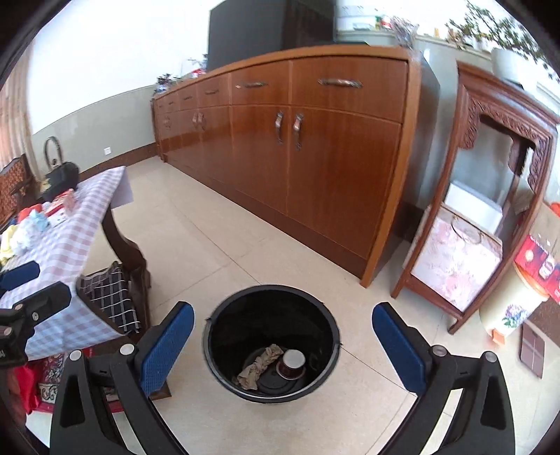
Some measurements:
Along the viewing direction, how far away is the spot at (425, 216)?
53.2 cm
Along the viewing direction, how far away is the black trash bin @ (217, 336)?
37.3 cm
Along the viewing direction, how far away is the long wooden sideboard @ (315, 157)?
65.9 cm
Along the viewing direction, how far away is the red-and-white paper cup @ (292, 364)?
44.7 cm
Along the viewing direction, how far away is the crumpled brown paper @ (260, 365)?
48.5 cm
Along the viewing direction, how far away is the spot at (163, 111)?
149.9 cm
